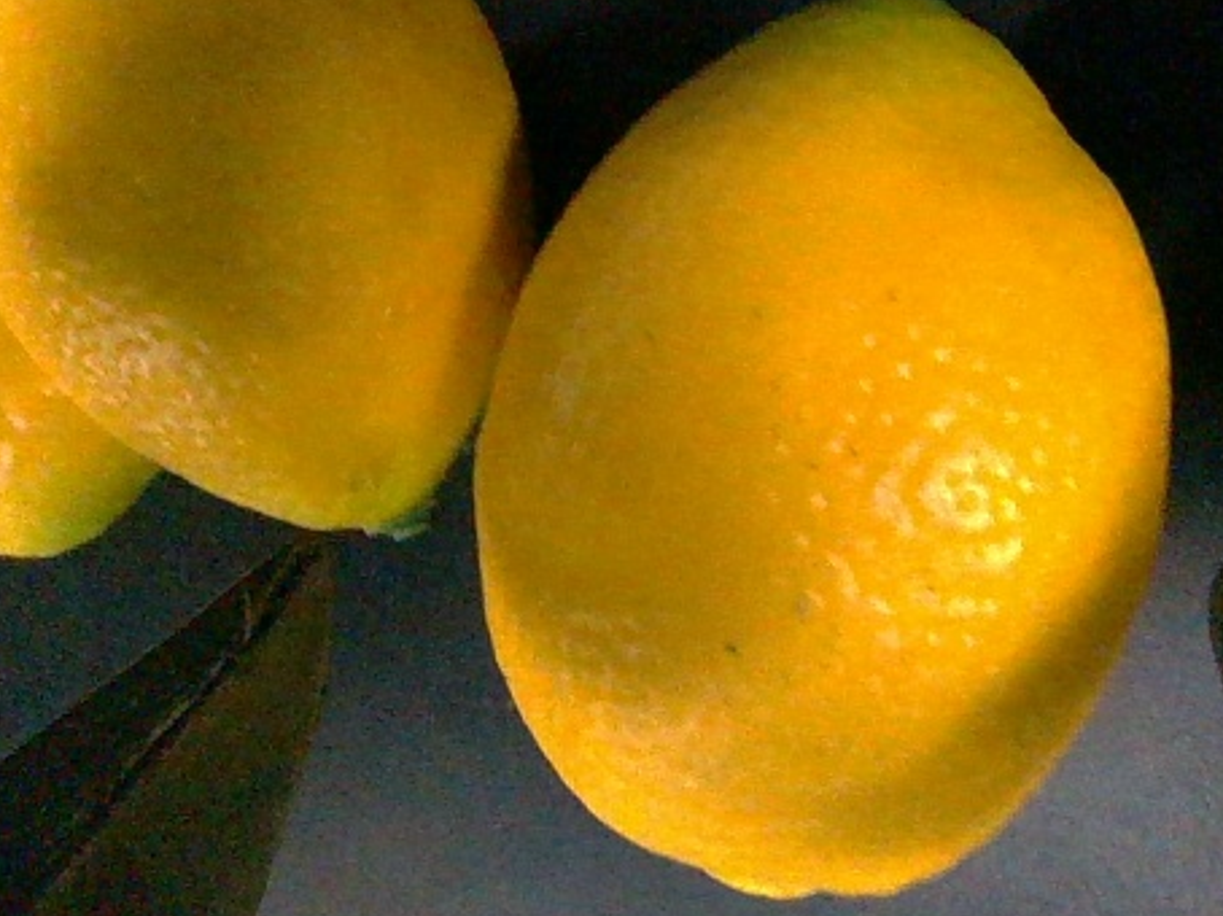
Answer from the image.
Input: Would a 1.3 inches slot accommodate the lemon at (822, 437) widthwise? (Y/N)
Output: N
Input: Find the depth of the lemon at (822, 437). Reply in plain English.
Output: The z-distance from the camera to the lemon at (822, 437) is 8.0 centimetres.
